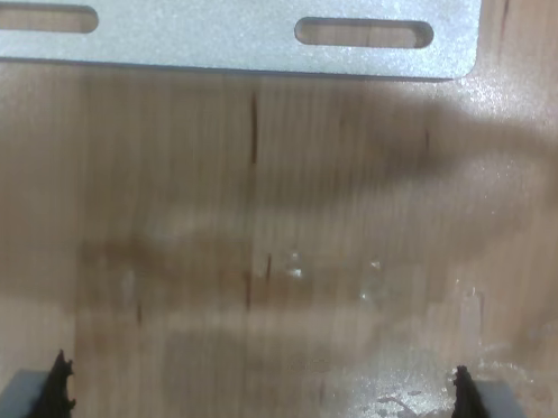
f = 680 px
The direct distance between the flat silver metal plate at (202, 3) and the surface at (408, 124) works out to 5.4 centimeters.
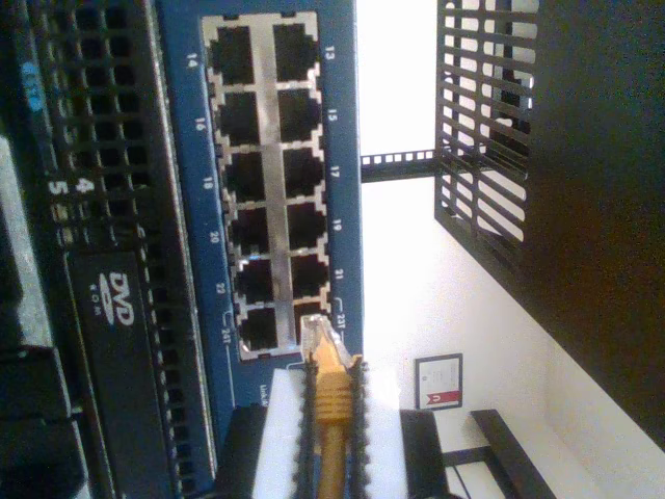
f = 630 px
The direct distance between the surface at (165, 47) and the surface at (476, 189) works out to 42.1 centimeters.
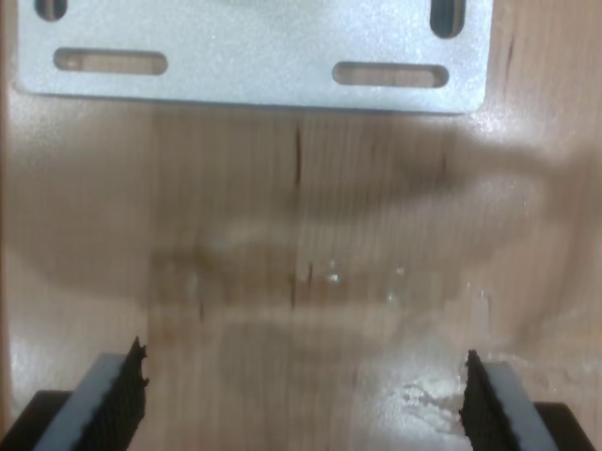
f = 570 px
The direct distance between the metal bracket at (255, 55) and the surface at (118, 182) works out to 5.2 centimeters.
